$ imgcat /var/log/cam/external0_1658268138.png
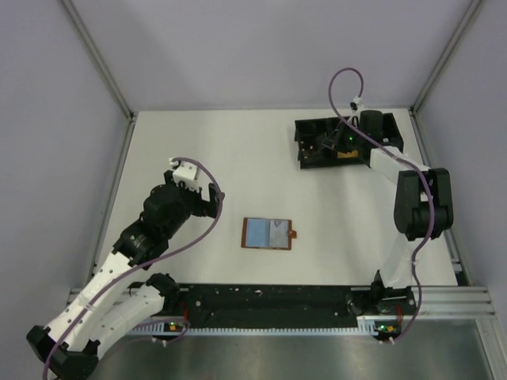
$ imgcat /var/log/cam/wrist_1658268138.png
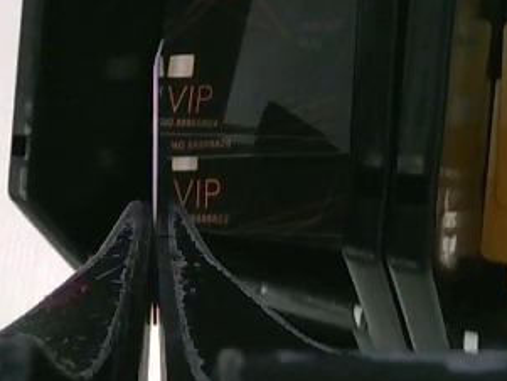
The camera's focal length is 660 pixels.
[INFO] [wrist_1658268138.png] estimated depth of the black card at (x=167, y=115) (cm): 24.7
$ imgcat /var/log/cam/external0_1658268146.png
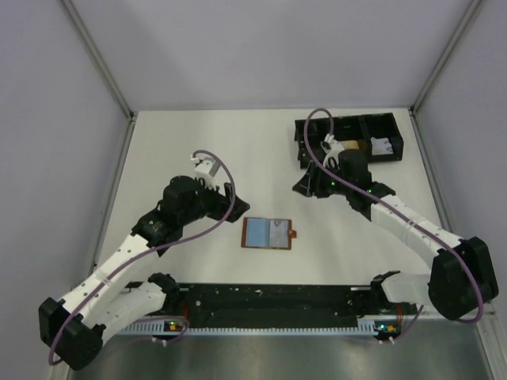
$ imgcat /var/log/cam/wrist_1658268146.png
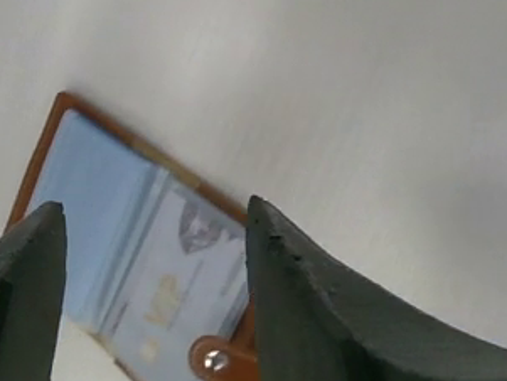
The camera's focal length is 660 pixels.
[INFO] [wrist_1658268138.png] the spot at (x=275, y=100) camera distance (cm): 23.3
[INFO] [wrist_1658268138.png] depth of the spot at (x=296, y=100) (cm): 23.0
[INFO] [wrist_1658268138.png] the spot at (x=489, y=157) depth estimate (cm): 20.0
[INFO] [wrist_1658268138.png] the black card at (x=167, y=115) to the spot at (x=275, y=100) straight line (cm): 4.2
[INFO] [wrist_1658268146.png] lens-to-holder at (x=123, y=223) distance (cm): 32.2
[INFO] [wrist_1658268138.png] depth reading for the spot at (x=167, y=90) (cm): 24.7
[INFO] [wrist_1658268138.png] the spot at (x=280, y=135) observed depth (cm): 23.1
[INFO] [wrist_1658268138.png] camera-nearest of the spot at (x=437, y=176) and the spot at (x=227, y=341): spot at (x=227, y=341)
